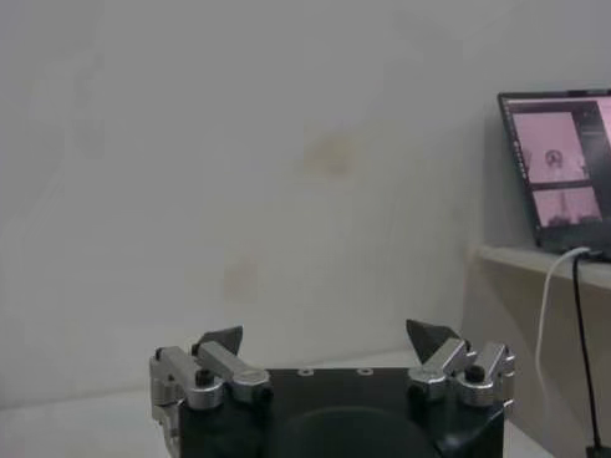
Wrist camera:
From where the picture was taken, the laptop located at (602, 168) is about 0.657 m away.
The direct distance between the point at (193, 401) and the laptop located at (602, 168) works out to 0.749 m.
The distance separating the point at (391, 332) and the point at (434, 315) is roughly 0.081 m.
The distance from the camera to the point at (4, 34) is 0.539 m.
